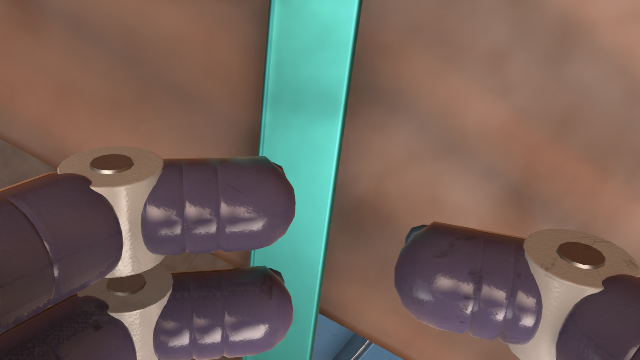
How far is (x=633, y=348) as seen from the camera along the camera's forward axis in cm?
8.6

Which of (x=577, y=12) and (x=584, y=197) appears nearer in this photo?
(x=577, y=12)

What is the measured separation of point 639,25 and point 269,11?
10.3 centimetres

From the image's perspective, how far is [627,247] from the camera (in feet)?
0.660

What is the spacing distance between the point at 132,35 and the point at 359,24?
0.212 feet

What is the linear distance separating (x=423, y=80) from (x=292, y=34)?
0.043 m

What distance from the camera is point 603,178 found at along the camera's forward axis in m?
0.191

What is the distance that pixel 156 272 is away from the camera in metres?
0.111

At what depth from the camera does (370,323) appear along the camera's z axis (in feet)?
0.710

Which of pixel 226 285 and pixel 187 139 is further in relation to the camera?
pixel 187 139

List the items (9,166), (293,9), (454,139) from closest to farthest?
(293,9), (454,139), (9,166)

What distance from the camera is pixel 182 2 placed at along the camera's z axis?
170 millimetres

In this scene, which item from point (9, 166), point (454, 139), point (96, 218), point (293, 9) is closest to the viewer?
point (96, 218)

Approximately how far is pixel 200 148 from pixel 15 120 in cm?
5.7

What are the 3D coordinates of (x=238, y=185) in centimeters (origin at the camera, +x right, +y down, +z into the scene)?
(-1.3, 0.1, 9.8)

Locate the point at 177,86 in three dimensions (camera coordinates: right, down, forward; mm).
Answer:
(-42, -28, 181)

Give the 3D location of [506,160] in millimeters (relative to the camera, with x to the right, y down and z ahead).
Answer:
(58, -6, 189)

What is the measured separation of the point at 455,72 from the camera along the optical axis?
0.581 ft

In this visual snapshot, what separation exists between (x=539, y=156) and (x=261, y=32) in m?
0.092

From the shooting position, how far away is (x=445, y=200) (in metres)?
0.195

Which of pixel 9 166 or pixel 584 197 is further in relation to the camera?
pixel 9 166

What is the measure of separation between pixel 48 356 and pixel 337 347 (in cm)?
105.7

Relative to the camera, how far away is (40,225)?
0.083m
